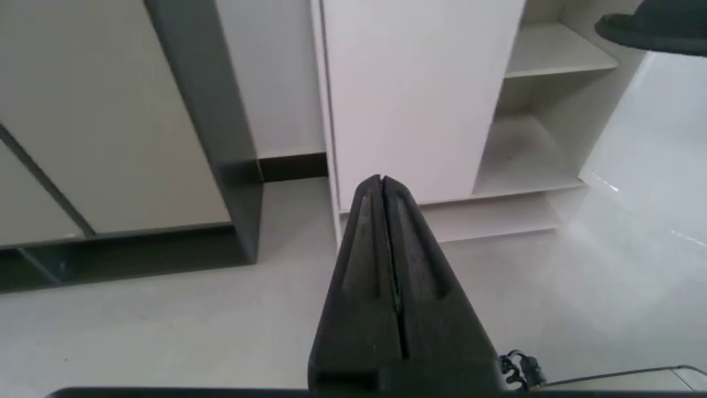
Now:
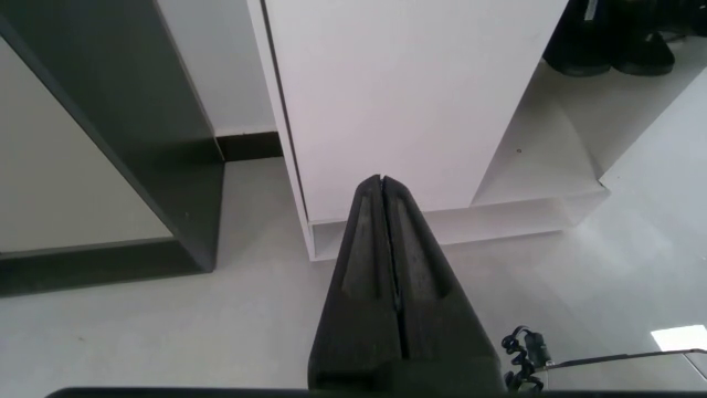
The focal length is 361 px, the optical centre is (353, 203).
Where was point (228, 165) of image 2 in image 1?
[265, 185]
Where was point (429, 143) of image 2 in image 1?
[433, 135]
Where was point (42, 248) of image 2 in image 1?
[127, 231]
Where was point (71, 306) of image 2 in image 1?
[135, 294]
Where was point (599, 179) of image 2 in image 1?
[577, 176]
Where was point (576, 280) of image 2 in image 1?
[571, 267]
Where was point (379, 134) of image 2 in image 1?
[395, 126]
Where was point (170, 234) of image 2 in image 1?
[230, 223]
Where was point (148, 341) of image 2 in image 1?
[200, 320]
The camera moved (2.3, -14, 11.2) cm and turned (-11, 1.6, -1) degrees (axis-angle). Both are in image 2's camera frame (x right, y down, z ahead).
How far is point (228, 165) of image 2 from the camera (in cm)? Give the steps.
Same point in image 1: (265, 185)
Lens distortion: small
Without the rotation = (265, 185) rotated by (11, -1.6, 1) degrees = (252, 112)
Shift in y = 112 - 165 = -53 px
Pixels from centre = 112 - 203 = -91 px
Depth = (focal length × move down - pixels from centre × move ahead) / shift = (361 × (-14) - (-91) × 11.2) / (-53) = (-5054 - (-1019.2)) / (-53) = -4034.8 / (-53) = 76.1 cm
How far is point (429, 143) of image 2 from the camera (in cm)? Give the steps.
Same point in image 1: (433, 135)
Lens distortion: small
Without the rotation = (433, 135) rotated by (11, -1.6, 1) degrees = (429, 62)
Shift in y = 62 - 143 = -81 px
Pixels from centre = 62 - 203 = -141 px
Depth = (focal length × move down - pixels from centre × move ahead) / shift = (361 × (-14) - (-141) × 11.2) / (-81) = (-5054 - (-1579.2)) / (-81) = -3474.8 / (-81) = 42.9 cm
